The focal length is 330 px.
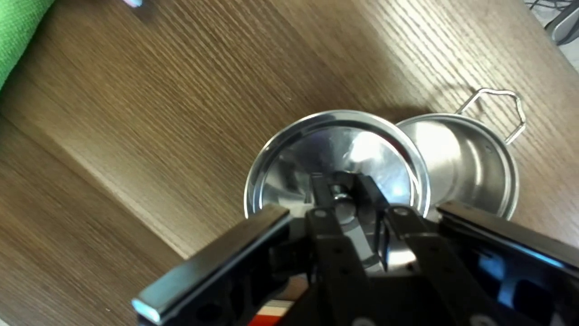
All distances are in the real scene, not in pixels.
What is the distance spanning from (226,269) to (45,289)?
0.281 meters

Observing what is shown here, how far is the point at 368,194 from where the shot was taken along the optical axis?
0.147 m

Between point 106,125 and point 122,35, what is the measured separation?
0.210 feet

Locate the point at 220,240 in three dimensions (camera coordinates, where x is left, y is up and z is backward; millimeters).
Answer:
(23, -25, -109)

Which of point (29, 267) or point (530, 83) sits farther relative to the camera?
point (29, 267)

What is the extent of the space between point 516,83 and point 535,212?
9.6 centimetres

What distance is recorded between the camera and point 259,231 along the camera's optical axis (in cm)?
11.3

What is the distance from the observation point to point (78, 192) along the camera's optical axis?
257 mm

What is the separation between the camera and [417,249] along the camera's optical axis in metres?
0.096

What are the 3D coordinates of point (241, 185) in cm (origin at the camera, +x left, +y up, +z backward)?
(3.6, -1.6, -24.6)

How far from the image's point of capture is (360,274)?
0.084 metres

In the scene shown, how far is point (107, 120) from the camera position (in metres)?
0.239

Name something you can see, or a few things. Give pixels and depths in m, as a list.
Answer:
- pot (472, 165): 0.228 m

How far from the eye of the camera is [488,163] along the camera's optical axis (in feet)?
0.730

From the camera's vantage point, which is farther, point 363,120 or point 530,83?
point 530,83

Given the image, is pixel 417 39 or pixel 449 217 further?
pixel 417 39

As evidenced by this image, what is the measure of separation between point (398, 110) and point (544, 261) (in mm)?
145

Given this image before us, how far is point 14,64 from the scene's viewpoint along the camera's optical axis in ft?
0.704
